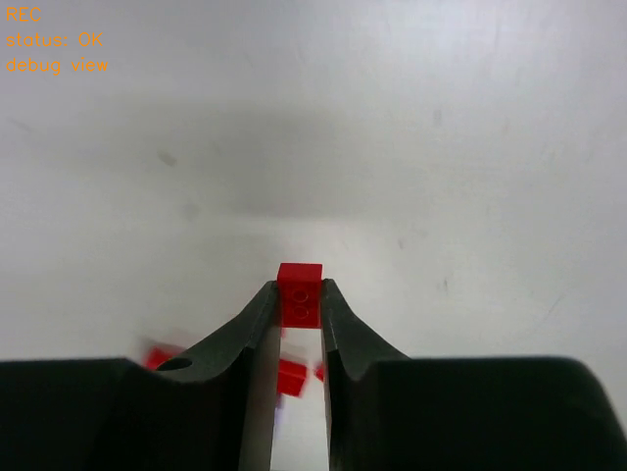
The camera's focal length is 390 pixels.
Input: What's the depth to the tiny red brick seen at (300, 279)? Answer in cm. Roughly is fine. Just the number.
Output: 14
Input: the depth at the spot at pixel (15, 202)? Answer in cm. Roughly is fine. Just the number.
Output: 19
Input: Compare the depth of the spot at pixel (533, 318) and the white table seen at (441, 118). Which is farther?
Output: spot at pixel (533, 318)
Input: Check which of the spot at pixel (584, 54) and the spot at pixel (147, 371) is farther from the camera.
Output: spot at pixel (584, 54)
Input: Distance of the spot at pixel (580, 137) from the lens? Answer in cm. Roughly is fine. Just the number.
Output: 18
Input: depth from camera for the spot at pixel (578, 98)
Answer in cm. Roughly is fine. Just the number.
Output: 17
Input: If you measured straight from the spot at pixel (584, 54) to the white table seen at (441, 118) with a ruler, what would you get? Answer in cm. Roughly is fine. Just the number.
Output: 6
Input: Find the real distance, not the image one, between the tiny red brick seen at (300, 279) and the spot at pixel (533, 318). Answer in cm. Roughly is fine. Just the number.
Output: 15
